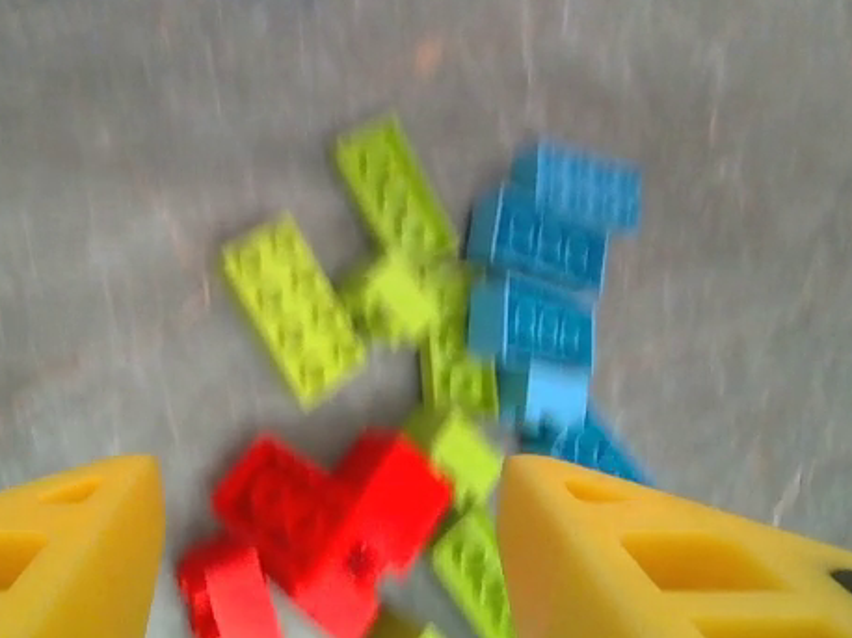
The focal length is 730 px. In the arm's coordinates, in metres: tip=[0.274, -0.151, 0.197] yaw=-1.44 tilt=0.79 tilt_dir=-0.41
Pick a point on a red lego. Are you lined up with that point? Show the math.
Red lego: pixel (220, 575)
Going straight down, the gripper lands at: (92, 418)
Error right in the picture ≈ 0.037 m
Error up in the picture ≈ -0.049 m
Picture right, in the arm's axes = (cos(yaw), sin(yaw)) = (cos(-1.44), sin(-1.44)) = (0.130, -0.991)
Picture up, in the arm's axes = (-sin(yaw), cos(yaw)) = (0.991, 0.130)
Move = error right · picture right + error up · picture up = 0.037 · (0.130, -0.991) + (-0.049) · (0.991, 0.130) = (-0.044, -0.043) m
Goal = tip + move = (0.274, -0.151) + (-0.044, -0.043) = (0.230, -0.194) m
Distance to move = √((-0.044)² + (-0.043)²) = 0.062 m
Lined up (within 0.02 m)? 0.062 ≥ 0.02, so no
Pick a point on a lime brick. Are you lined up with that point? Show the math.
Lime brick: pixel (285, 292)
Going straight down, the gripper lands at: (92, 418)
Error right in the picture ≈ 0.064 m
Error up in the picture ≈ 0.044 m
Picture right, in the arm's axes = (cos(yaw), sin(yaw)) = (cos(-1.44), sin(-1.44)) = (0.130, -0.991)
Picture up, in the arm's axes = (-sin(yaw), cos(yaw)) = (0.991, 0.130)
Move = error right · picture right + error up · picture up = 0.064 · (0.130, -0.991) + 0.044 · (0.991, 0.130) = (0.052, -0.058) m
Goal = tip + move = (0.274, -0.151) + (0.052, -0.058) = (0.326, -0.209) m
Distance to move = √(0.052² + (-0.058)²) = 0.078 m
Lined up (within 0.02 m)? 0.078 ≥ 0.02, so no
